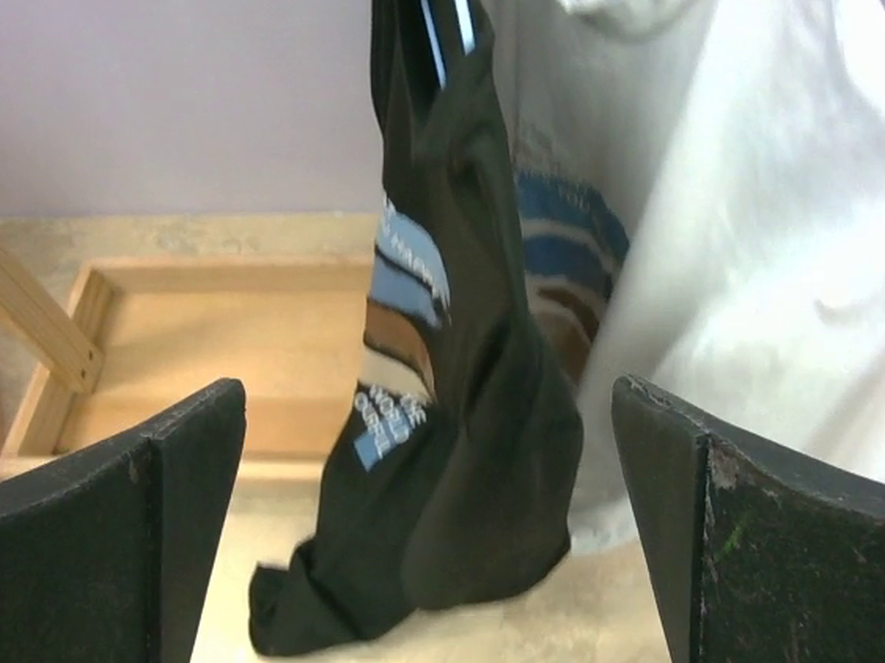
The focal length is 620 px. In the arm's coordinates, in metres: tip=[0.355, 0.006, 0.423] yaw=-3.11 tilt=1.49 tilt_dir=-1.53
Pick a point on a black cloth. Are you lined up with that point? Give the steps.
Black cloth: pixel (440, 519)
Going straight down, the gripper lands at: (461, 593)
Offset right in the image ≈ -0.008 m
Offset up in the image ≈ 0.022 m
Image right, in the arm's axes = (cos(yaw), sin(yaw)) = (cos(-3.11), sin(-3.11)) = (-1.000, -0.032)
Image up, in the arm's axes = (-sin(yaw), cos(yaw)) = (0.032, -1.000)
Move = offset right · image right + offset up · image up = -0.008 · (-1.000, -0.032) + 0.022 · (0.032, -1.000) = (0.009, -0.022) m
Target = tip + move = (0.355, 0.006) + (0.009, -0.022) = (0.364, -0.016) m
Distance to move = √(0.009² + (-0.022)²) = 0.024 m
Lined up (within 0.02 m)? 0.024 ≥ 0.02, so no
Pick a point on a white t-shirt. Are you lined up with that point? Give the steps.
White t-shirt: pixel (716, 118)
Going straight down, the gripper lands at: (461, 593)
Offset right in the image ≈ 0.107 m
Offset up in the image ≈ 0.123 m
Image right, in the arm's axes = (cos(yaw), sin(yaw)) = (cos(-3.11), sin(-3.11)) = (-1.000, -0.032)
Image up, in the arm's axes = (-sin(yaw), cos(yaw)) = (0.032, -1.000)
Move = offset right · image right + offset up · image up = 0.107 · (-1.000, -0.032) + 0.123 · (0.032, -1.000) = (-0.103, -0.126) m
Target = tip + move = (0.355, 0.006) + (-0.103, -0.126) = (0.252, -0.120) m
Distance to move = √((-0.103)² + (-0.126)²) = 0.163 m
Lined up (within 0.02 m)? 0.163 ≥ 0.02, so no
